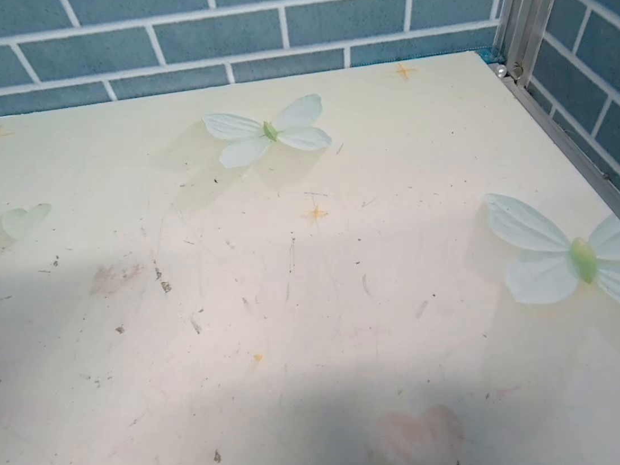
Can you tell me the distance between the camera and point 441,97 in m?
0.349

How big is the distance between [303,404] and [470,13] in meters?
0.361

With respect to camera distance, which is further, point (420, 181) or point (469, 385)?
point (420, 181)

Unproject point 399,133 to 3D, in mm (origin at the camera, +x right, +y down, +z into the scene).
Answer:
(74, -74, 317)

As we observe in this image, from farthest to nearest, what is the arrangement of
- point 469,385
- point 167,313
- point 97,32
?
point 97,32
point 167,313
point 469,385

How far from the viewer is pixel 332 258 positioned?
0.762ft

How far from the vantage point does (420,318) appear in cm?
19.8

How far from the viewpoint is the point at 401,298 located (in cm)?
20.8

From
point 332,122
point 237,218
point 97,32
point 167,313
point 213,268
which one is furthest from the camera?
point 97,32

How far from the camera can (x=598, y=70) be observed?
1.085ft

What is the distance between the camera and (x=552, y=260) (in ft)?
0.709

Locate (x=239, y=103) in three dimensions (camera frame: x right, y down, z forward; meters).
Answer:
(-0.065, -0.112, 0.376)

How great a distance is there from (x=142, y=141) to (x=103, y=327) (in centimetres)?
18.1

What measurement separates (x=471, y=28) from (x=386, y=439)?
14.38 inches

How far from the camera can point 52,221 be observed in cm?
28.1

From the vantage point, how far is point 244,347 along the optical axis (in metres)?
0.196

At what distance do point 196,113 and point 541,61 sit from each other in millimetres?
355

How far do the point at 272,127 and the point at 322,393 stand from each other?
22.9cm

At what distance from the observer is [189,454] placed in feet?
0.528

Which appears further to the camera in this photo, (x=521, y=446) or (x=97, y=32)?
(x=97, y=32)

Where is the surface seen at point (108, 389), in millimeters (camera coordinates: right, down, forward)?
(-100, 73, 187)

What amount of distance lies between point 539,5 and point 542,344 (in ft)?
1.133

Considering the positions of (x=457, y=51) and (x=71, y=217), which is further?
(x=457, y=51)
